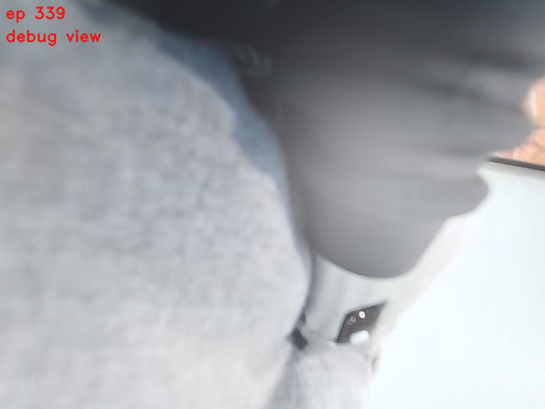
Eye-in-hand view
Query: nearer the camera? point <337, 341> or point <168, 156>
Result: Point <168, 156>.
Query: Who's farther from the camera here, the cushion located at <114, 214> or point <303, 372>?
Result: Point <303, 372>.
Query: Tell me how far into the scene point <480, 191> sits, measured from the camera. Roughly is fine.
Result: 7 centimeters.
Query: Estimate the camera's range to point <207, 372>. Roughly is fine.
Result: 7 centimeters.
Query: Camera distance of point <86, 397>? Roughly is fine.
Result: 5 centimeters.
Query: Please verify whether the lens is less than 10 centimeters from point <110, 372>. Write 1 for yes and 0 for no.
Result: 1
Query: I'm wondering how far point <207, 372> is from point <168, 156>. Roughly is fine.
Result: 6 centimeters.
